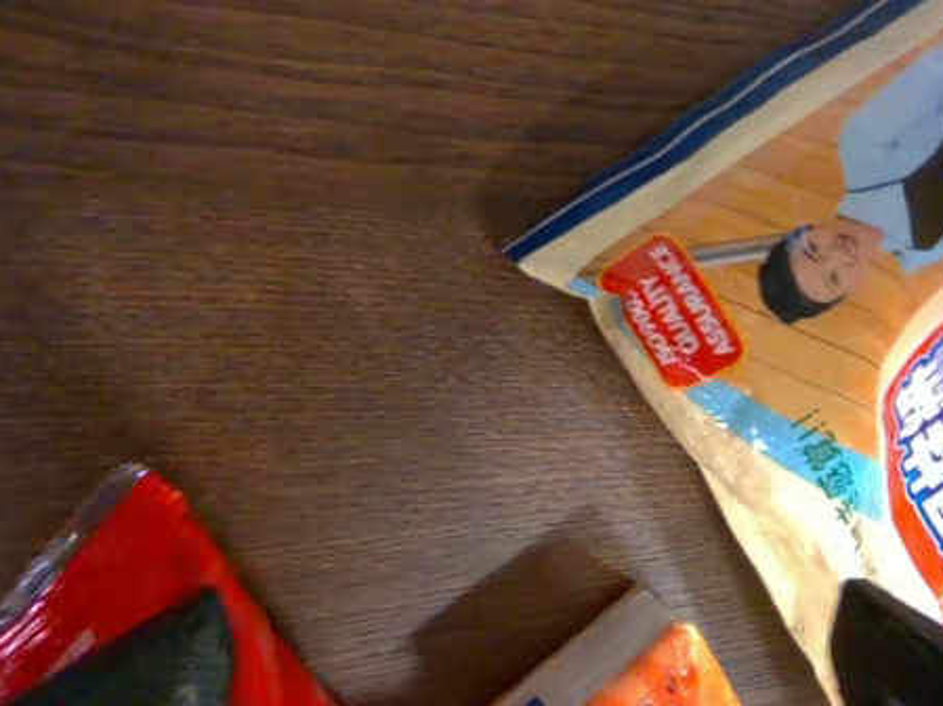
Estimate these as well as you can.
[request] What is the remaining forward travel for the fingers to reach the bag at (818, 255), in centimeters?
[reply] 6 centimeters.
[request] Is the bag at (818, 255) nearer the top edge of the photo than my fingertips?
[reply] Yes.
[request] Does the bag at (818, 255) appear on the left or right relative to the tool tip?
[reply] Right.
